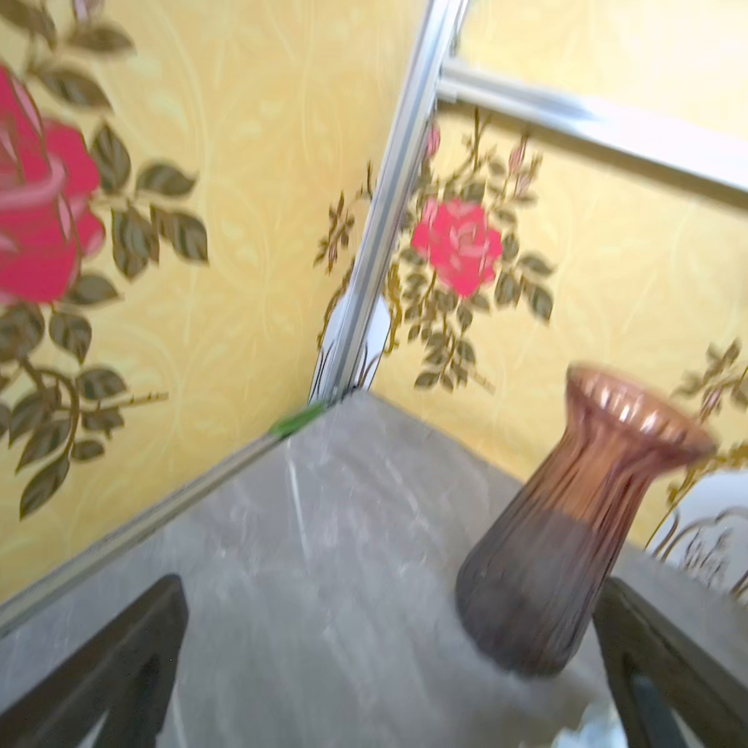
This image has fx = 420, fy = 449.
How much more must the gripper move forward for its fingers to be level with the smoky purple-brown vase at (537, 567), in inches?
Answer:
5.7 in
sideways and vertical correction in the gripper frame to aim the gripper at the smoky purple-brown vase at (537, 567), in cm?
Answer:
right 11.0 cm, down 17.1 cm
